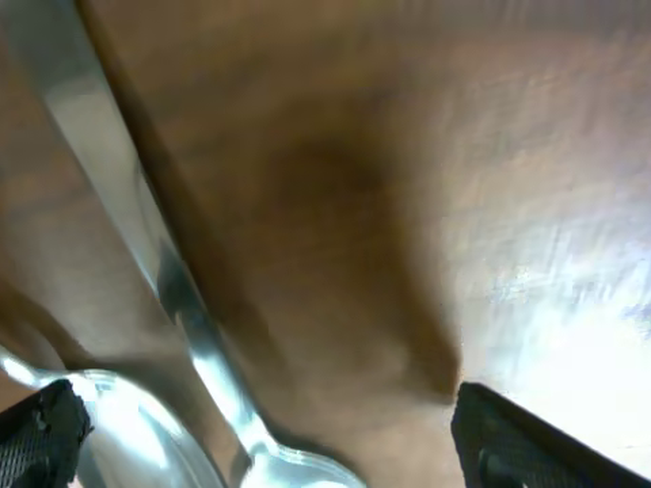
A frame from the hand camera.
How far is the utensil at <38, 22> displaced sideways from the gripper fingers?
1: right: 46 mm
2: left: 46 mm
2

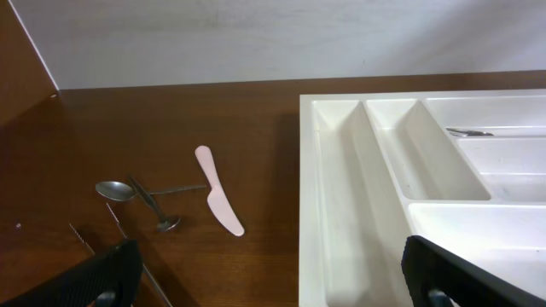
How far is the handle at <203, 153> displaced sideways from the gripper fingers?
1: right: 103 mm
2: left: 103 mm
2

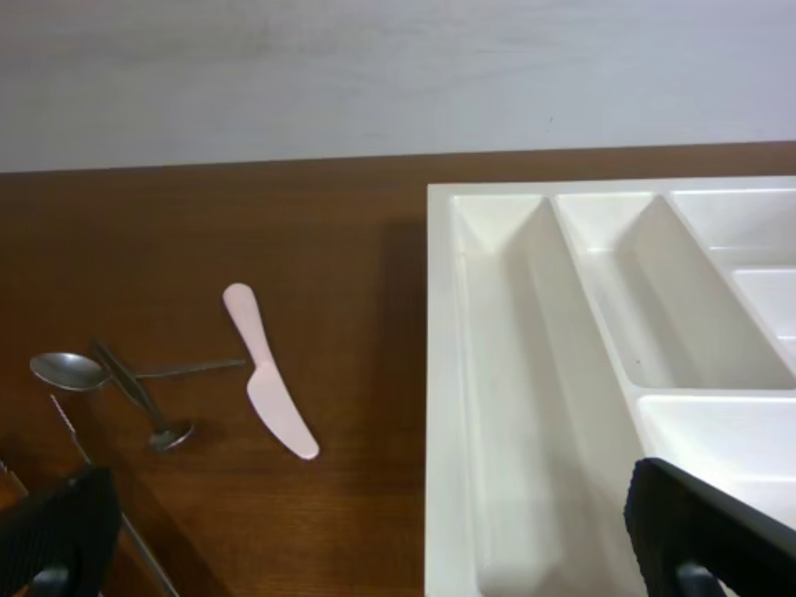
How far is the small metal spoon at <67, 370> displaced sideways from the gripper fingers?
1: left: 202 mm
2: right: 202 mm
1

